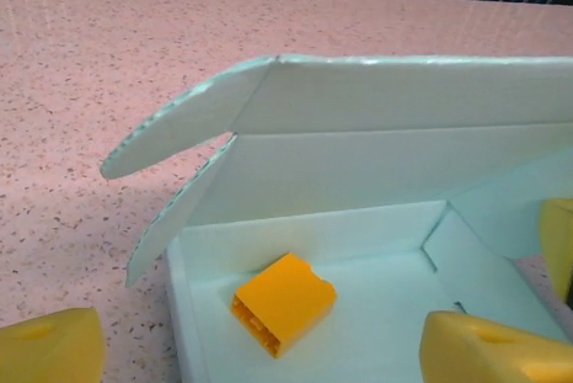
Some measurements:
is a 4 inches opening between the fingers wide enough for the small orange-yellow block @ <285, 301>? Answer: yes
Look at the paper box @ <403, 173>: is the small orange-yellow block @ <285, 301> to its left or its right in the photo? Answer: left
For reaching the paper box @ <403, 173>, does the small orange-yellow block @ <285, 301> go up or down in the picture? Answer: up
